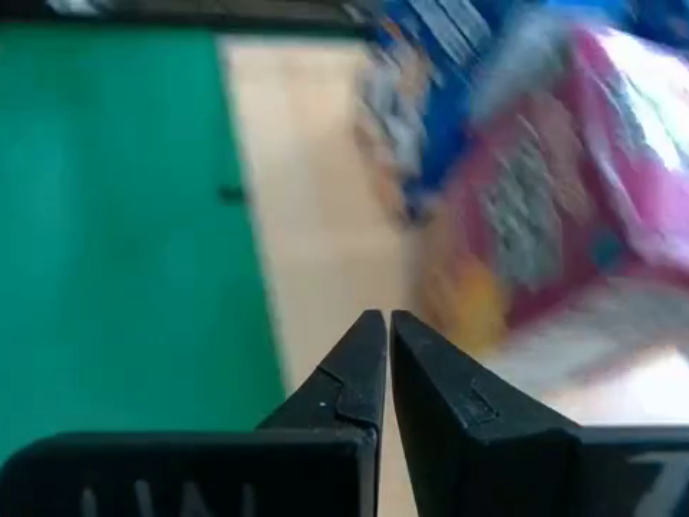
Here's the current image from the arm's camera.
- The spot at pixel (112, 88) and the spot at pixel (421, 201): which of them is farther from the lens? Answer in JSON.
- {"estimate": "spot at pixel (112, 88)"}
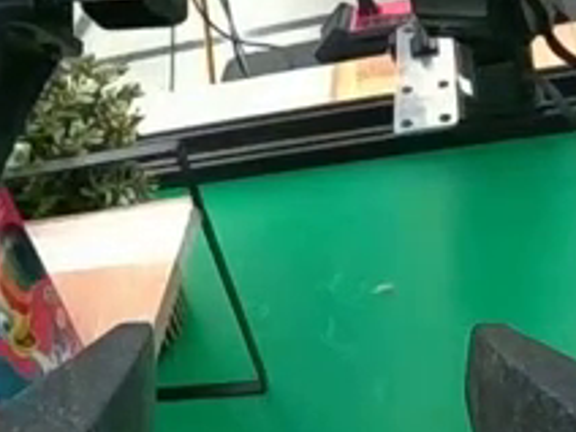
- The spot at pixel (340, 302) and the spot at pixel (237, 224): which of them is farther from the lens? Answer in JSON.
- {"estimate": "spot at pixel (237, 224)"}
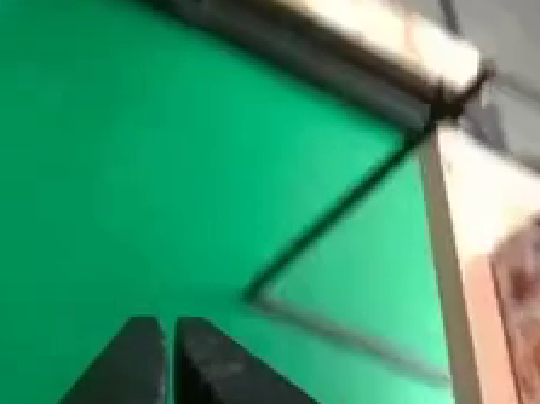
- The spot at pixel (369, 262) and the spot at pixel (289, 22): which of them is farther from the lens? Answer in JSON.
- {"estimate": "spot at pixel (289, 22)"}
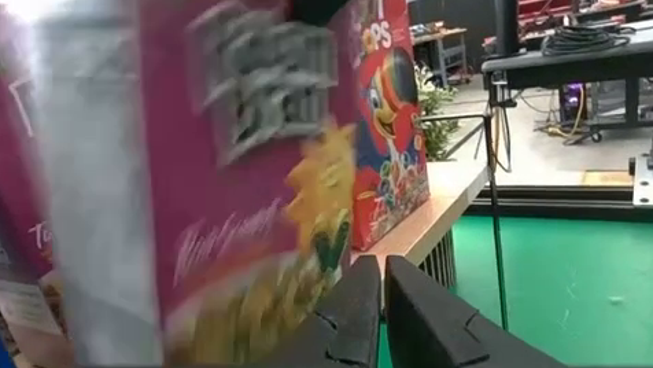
- The spot at pixel (578, 300) and the spot at pixel (642, 118): which of them is farther from the lens? Answer in JSON.
- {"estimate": "spot at pixel (642, 118)"}
